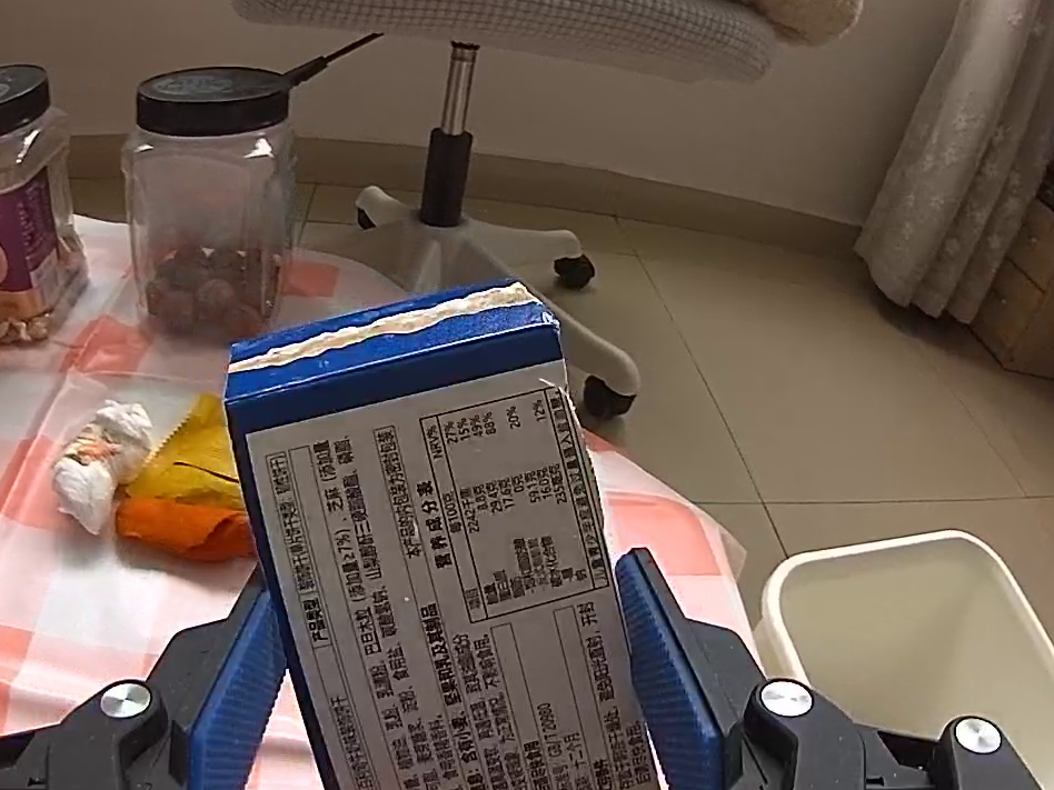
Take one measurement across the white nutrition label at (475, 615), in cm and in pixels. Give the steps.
True size ≈ 5.1 cm
Edges: (299, 655), (613, 584)
Size in the image = √((613 − 299)² + (655 − 584)²) = 322 px
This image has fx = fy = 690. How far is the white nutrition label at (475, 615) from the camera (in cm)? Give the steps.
Distance = focal length × true size / size in the image = 690 × 5.1 / 322 = 10.9 cm
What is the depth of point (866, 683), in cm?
44.5
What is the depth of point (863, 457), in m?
0.858
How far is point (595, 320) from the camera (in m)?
1.009
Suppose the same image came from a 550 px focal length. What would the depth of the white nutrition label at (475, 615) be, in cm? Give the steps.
Distance = focal length × true size / size in the image = 550 × 5.1 / 322 = 8.7 cm
